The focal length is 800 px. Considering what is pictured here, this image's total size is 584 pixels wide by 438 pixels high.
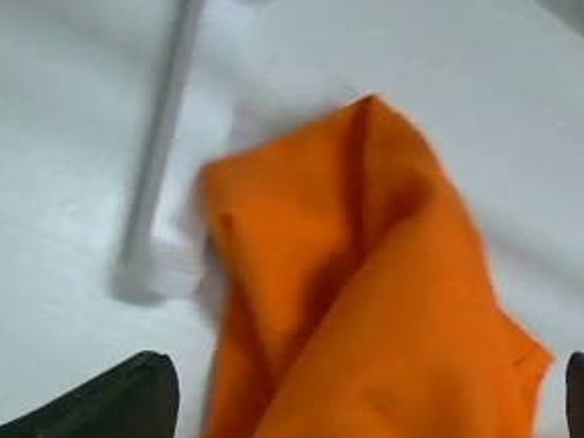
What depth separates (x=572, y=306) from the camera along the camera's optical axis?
0.550 metres

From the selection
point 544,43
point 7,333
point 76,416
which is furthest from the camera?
point 544,43

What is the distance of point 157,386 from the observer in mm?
141

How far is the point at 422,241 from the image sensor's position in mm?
394

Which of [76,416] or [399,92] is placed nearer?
[76,416]

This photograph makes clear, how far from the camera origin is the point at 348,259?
423 millimetres

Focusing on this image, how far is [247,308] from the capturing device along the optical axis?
0.407 metres

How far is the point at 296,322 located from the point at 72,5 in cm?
18.6

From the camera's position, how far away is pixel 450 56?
0.525 m

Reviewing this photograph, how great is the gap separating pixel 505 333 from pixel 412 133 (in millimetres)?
149

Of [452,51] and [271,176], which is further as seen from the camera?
[452,51]

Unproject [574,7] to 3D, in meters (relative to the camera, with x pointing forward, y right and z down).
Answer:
(0.601, 0.217, -0.163)

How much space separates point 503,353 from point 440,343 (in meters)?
0.095

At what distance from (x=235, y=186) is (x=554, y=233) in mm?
262

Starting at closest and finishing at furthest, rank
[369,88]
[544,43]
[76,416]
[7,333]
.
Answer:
[76,416] < [7,333] < [369,88] < [544,43]

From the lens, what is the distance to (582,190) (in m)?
0.572

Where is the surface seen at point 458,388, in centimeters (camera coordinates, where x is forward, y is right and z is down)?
(39.7, 8.6, 8.7)

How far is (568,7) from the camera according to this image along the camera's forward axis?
598 millimetres

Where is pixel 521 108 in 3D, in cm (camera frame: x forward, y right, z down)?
(55.2, 16.2, -7.8)

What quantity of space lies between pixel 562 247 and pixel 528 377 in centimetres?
10.5

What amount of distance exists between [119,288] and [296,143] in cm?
12.0

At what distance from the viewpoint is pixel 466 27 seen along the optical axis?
536 millimetres

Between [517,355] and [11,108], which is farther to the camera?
[517,355]
